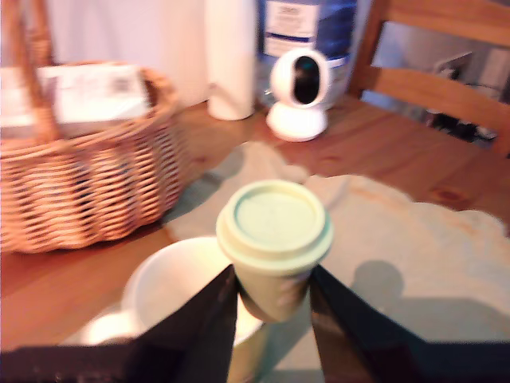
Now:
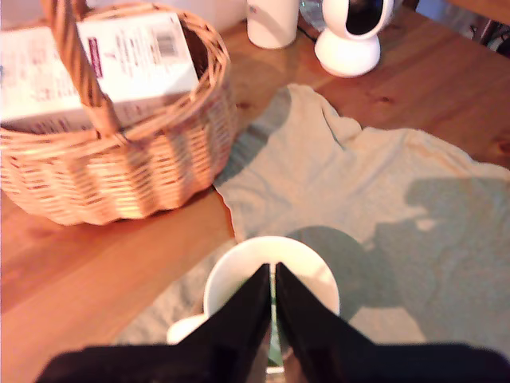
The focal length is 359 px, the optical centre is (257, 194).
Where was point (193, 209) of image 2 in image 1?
[137, 243]
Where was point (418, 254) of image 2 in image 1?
[365, 281]
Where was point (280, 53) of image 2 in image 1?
[238, 124]
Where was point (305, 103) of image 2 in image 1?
[257, 155]
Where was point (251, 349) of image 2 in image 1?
on the gripper
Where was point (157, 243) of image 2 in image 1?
[93, 275]
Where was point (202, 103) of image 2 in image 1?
[147, 126]
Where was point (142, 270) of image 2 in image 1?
[71, 300]
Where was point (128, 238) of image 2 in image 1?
[63, 270]
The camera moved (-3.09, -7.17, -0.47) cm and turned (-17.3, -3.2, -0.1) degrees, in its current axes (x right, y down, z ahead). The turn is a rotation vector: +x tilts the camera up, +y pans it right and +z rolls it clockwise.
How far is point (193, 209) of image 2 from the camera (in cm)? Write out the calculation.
Same point in image 1: (137, 243)
Lens distortion: small
Without the rotation = (137, 243) rotated by (17.3, 3.2, 0.1) degrees = (159, 134)
Disparity in y = 134 - 209 = -75 px
Pixels from centre = 134 - 194 = -60 px
Depth = (focal length * move down - pixels from centre * move ahead) / disparity = (359 * (-7.17) - (-60) * (-0.47)) / (-75) = (-2574.03 - 28.2) / (-75) = -2602.23 / (-75) = 34.7 cm
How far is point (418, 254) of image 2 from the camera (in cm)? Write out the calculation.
Same point in image 1: (365, 281)
Lens distortion: small
Without the rotation = (365, 281) rotated by (17.3, 3.2, 0.1) degrees = (384, 172)
Disparity in y = 172 - 254 = -82 px
Pixels from centre = 172 - 194 = -22 px
Depth = (focal length * move down - pixels from centre * move ahead) / disparity = (359 * (-7.17) - (-22) * (-0.47)) / (-82) = (-2574.03 - 10.34) / (-82) = -2584.37 / (-82) = 31.5 cm
